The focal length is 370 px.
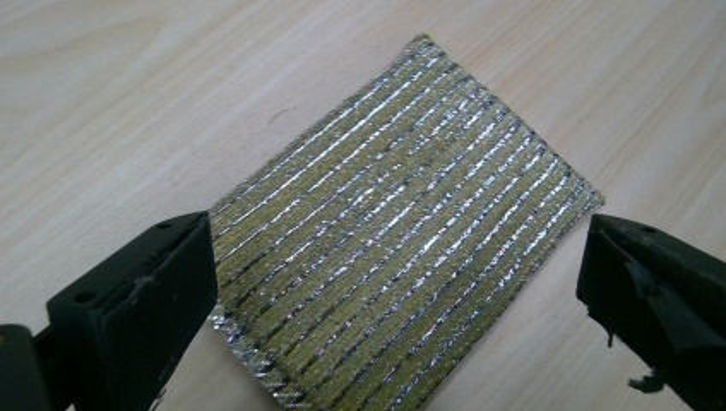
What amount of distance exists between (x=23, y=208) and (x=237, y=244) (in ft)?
0.23

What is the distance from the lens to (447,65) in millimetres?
155

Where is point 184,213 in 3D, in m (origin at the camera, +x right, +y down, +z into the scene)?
(-0.062, 0.003, 0.128)

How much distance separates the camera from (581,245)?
14.4 cm

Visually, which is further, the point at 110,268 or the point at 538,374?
the point at 538,374

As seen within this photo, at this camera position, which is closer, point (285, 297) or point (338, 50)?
point (285, 297)

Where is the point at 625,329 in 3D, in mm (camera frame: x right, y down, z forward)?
(53, 25, 74)

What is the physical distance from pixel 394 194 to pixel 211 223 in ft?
0.21

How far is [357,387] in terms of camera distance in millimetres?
116

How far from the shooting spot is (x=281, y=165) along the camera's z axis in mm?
135

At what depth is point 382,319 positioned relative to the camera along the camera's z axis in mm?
125

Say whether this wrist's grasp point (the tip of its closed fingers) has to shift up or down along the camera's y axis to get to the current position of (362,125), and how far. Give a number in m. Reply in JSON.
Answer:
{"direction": "up", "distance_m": 0.038}

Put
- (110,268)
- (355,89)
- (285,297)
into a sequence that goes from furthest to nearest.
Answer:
1. (355,89)
2. (285,297)
3. (110,268)

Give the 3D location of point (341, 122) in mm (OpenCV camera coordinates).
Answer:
(-8, -32, 142)

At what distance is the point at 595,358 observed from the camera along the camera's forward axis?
0.437 feet

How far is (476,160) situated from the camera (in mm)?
146

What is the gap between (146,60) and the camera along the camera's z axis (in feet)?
0.46

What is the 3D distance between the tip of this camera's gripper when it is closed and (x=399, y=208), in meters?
0.02

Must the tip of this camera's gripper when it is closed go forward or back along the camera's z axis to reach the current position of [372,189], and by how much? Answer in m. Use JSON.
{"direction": "forward", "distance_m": 0.023}

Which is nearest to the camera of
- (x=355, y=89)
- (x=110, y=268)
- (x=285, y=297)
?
(x=110, y=268)

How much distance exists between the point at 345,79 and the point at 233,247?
0.08 metres

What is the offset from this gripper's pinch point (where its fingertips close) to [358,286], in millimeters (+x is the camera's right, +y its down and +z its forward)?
(-11, 20, 13)

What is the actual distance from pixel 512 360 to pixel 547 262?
0.04 meters

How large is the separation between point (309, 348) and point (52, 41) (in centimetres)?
14.5

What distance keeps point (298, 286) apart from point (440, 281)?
0.162ft

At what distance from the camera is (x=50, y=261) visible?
0.12 meters

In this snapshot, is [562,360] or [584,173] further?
[584,173]
